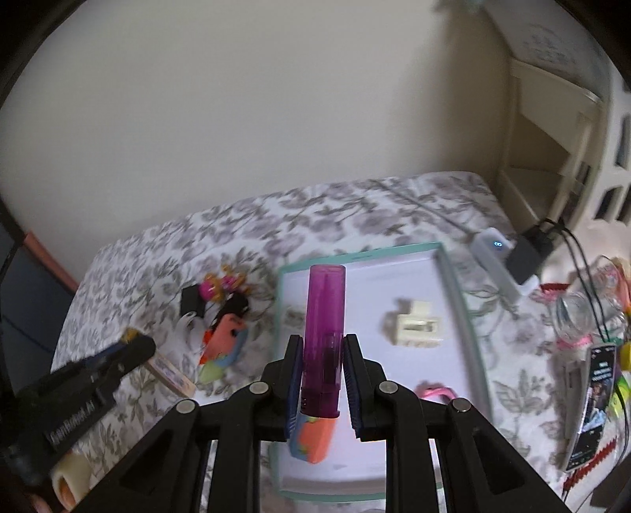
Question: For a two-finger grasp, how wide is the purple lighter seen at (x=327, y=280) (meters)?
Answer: 0.019 meters

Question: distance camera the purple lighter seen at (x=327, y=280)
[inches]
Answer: 5.0 inches

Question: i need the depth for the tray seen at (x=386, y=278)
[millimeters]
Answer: 325 millimeters

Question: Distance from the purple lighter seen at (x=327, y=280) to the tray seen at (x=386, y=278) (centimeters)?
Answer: 21.6 centimeters

